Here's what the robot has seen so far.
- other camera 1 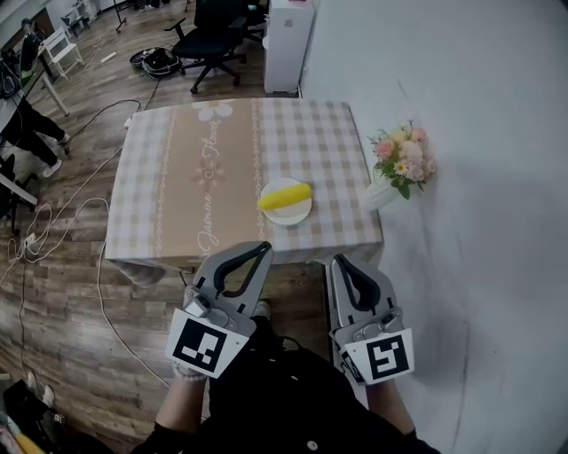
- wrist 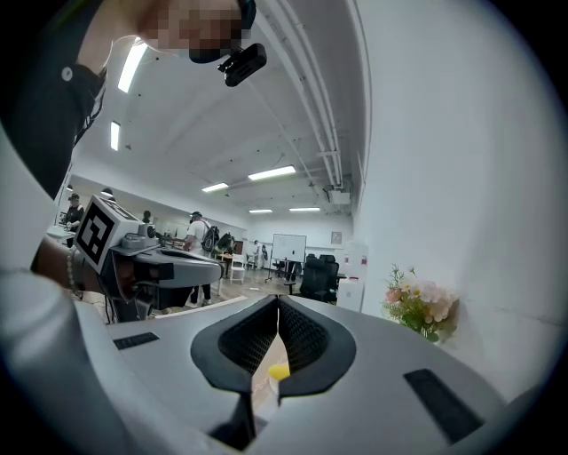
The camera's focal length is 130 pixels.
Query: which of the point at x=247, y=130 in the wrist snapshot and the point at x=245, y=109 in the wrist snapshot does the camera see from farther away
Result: Measured from the camera, the farther of the point at x=247, y=130 in the wrist snapshot and the point at x=245, y=109 in the wrist snapshot is the point at x=247, y=130 in the wrist snapshot.
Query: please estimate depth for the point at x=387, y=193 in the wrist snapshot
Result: Looking through the camera, the point at x=387, y=193 in the wrist snapshot is about 2.3 ft away.
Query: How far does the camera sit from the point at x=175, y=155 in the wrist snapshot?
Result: The point at x=175, y=155 in the wrist snapshot appears at a camera distance of 11.0 ft.
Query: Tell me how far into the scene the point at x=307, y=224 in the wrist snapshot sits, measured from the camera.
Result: The scene depth at the point at x=307, y=224 in the wrist snapshot is 16.9 ft.
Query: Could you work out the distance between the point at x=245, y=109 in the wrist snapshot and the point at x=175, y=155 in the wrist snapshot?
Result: The 3D distance between the point at x=245, y=109 in the wrist snapshot and the point at x=175, y=155 in the wrist snapshot comes to 10.0 ft.
